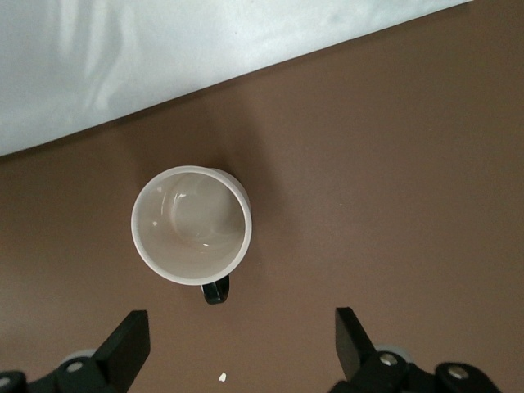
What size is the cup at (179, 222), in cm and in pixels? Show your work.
Actual size ≈ 9.7 cm
Edge pixels: (135, 203), (246, 250)
Size in the image = √((246 − 135)² + (250 − 203)²) = 121 px
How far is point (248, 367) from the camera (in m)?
0.353
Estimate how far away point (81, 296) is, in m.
0.343
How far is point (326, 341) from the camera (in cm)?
34.9
